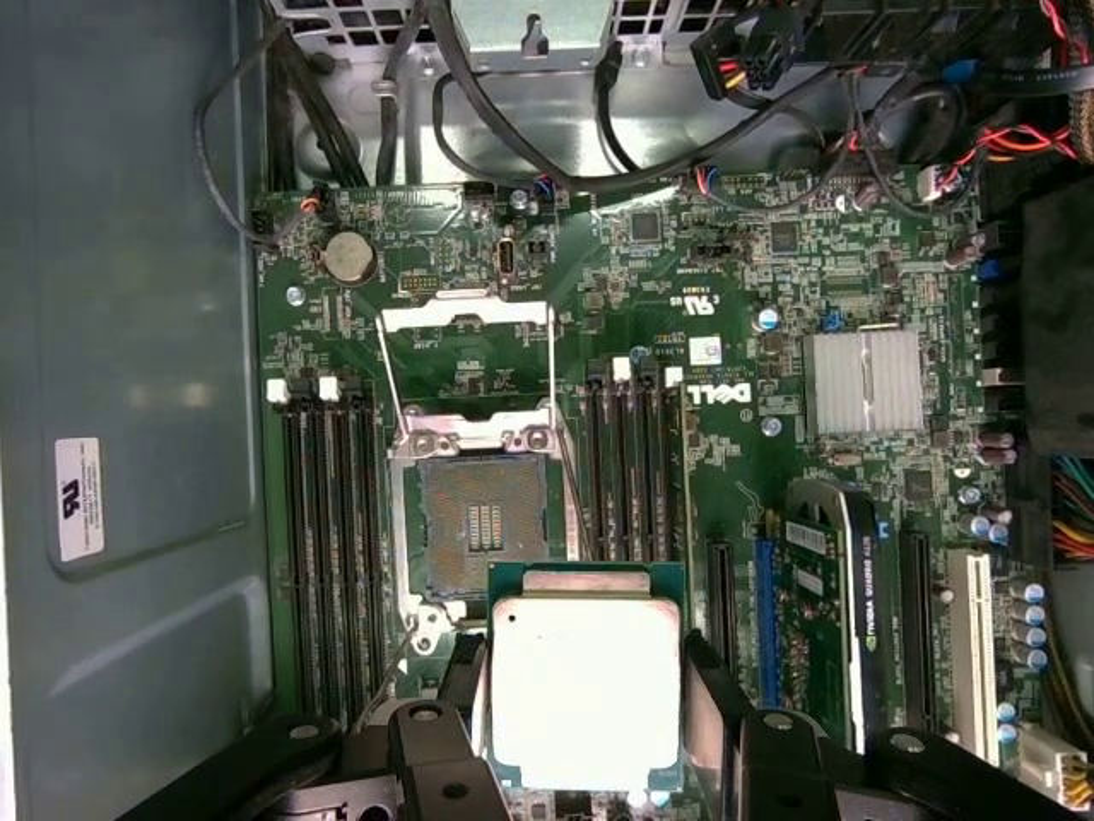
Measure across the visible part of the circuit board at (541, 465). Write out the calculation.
Actual span ≈ 29.9 cm
Edges: (266, 468), (983, 461)
Span in the image = sqrt((983 - 266)^2 + (468 - 461)^2) = 717 px
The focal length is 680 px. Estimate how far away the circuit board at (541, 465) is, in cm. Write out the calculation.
Distance = focal length * actual span / span in the image = 680 * 29.9 / 717 = 28.4 cm
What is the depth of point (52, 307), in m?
0.16
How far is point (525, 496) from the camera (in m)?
0.28
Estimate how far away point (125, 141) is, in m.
0.19
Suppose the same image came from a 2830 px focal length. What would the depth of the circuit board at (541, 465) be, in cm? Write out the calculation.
Distance = focal length * actual span / span in the image = 2830 * 29.9 / 717 = 118.0 cm
